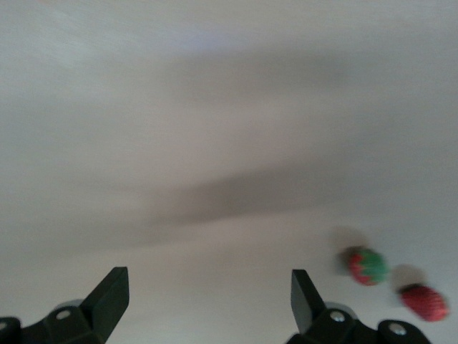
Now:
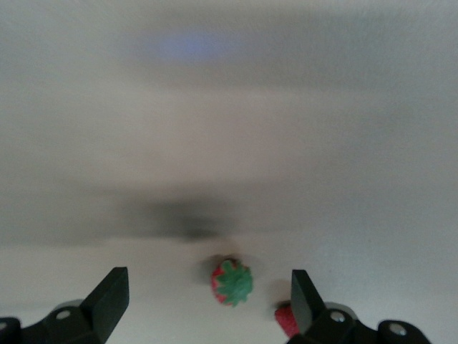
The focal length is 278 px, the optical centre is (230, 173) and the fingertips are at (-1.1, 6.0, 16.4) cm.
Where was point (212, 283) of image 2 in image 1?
[351, 268]
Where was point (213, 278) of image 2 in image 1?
[352, 263]
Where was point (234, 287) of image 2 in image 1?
[375, 269]
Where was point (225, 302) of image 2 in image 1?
[367, 282]
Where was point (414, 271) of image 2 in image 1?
out of view
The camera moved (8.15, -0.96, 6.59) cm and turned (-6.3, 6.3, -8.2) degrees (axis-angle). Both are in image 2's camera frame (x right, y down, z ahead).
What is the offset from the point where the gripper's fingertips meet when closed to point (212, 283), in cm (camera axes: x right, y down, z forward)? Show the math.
In image 1: (351, 268)
Lens distortion: small
With the camera's turn undone = (351, 268) rotated by (6.3, -6.3, 8.2) degrees = (302, 245)
Disparity in x = 302 - 212 = 90 px
Pixels from centre = 302 - 230 = 72 px
Depth = (focal length * move right - pixels from centre * move ahead) / disparity = (278 * 8.15 - 72 * 6.59) / 90 = (2265.7 - 474.48) / 90 = 1791.22 / 90 = 19.9 cm
Right of the camera = (x - centre x) * depth / focal length = (212 - 230) * 19.9 / 278 = -1.3 cm
Down from the camera = (y - centre y) * depth / focal length = (283 - 173) * 19.9 / 278 = 7.9 cm
From the fingertips = (right, down, depth) - fingertips = (-1.3, 7.9, 19.9) - (-1.1, 6.0, 16.4) = (-0.2, 1.9, 3.5) cm
Between the fingers? no
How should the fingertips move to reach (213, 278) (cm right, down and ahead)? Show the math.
In image 1: (352, 263)
Lens distortion: small
With the camera's turn undone = (352, 263) rotated by (6.3, -6.3, 8.2) degrees = (303, 241)
Disparity in x = 303 - 213 = 90 px
Pixels from centre = 303 - 230 = 73 px
Depth = (focal length * move right - pixels from centre * move ahead) / disparity = (278 * 8.15 - 73 * 6.59) / 90 = (2265.7 - 481.07) / 90 = 1784.63 / 90 = 19.8 cm
Right of the camera = (x - centre x) * depth / focal length = (213 - 230) * 19.8 / 278 = -1.2 cm
Down from the camera = (y - centre y) * depth / focal length = (278 - 173) * 19.8 / 278 = 7.5 cm
From the fingertips = (right, down, depth) - fingertips = (-1.2, 7.5, 19.8) - (-1.1, 6.0, 16.4) = (-0.1, 1.5, 3.4) cm
Between the fingers? no
